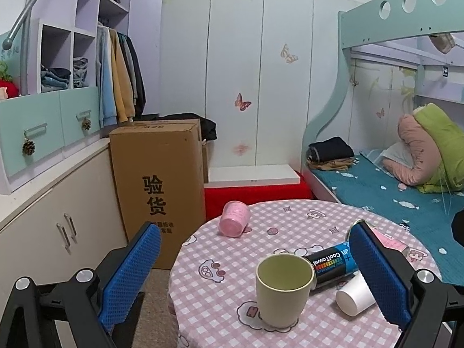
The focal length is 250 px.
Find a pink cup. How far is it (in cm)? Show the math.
Location: (235, 216)
Opposite edges: (229, 236), (240, 201)
Size in the image = √((240 − 229)² + (236 − 201)²) = 37 px
True size ≈ 8.7 cm
Depth = focal length × true size ÷ size in the image = 250 × 8.7 ÷ 37 = 58.8 cm
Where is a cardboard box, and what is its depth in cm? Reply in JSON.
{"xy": [156, 156], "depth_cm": 112.1}
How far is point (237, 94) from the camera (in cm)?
182.2
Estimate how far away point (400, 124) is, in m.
1.685
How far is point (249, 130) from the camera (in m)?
1.916
